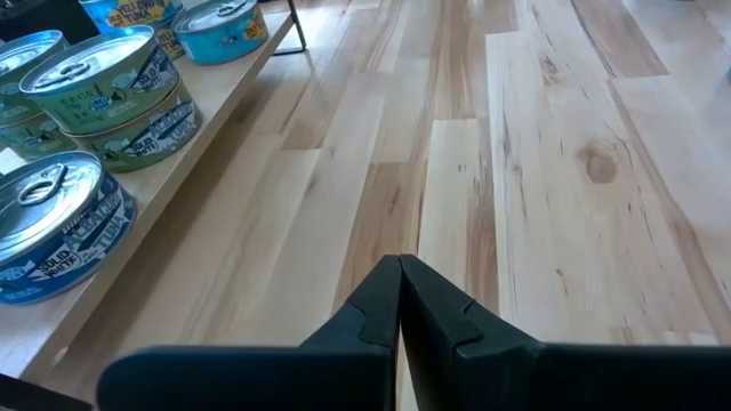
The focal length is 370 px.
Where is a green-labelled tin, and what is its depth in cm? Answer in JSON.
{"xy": [105, 80], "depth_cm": 21.1}
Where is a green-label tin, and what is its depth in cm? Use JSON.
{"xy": [34, 137], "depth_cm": 27.2}
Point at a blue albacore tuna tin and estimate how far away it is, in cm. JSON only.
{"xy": [66, 207], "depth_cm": 18.4}
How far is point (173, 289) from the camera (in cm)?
23.4
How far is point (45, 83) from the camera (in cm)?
22.1
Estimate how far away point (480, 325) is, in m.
0.064
